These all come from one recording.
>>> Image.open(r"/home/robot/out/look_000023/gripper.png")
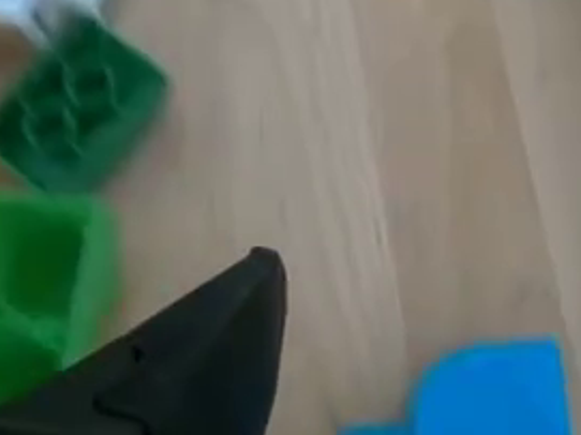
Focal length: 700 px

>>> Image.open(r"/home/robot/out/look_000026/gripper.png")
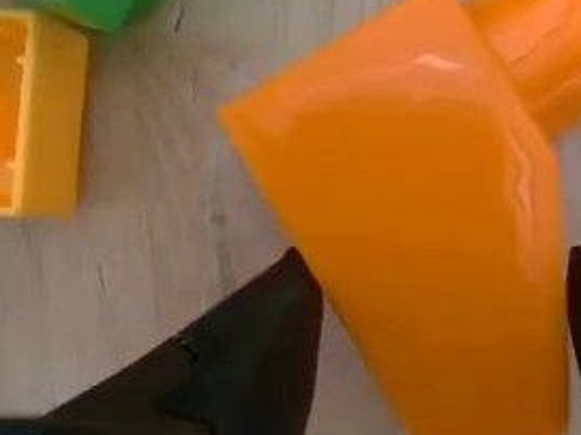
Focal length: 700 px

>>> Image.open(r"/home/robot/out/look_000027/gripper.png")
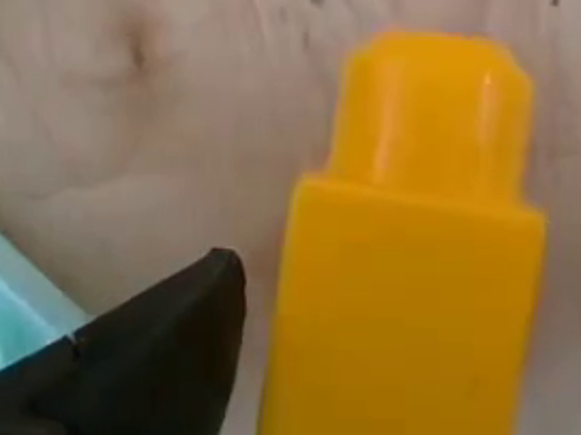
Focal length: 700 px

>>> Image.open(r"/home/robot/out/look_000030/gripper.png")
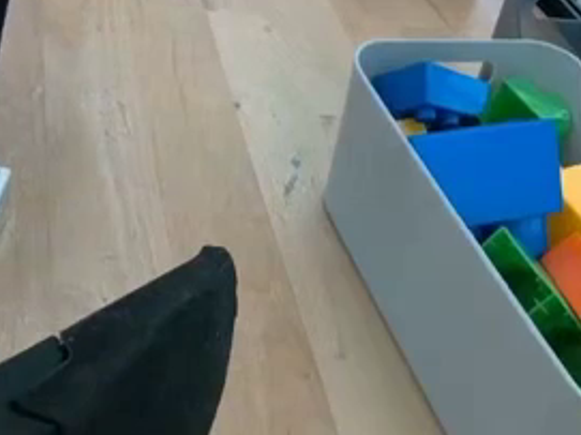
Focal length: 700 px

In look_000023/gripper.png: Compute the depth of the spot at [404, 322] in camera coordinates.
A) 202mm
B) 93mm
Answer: A
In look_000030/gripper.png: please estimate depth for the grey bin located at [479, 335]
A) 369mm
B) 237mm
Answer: B
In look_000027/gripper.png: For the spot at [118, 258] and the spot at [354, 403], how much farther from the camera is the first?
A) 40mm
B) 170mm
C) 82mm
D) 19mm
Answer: A
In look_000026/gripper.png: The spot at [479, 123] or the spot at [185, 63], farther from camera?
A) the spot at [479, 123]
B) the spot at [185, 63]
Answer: B
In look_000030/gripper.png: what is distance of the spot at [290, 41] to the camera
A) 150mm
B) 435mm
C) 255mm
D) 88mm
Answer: B
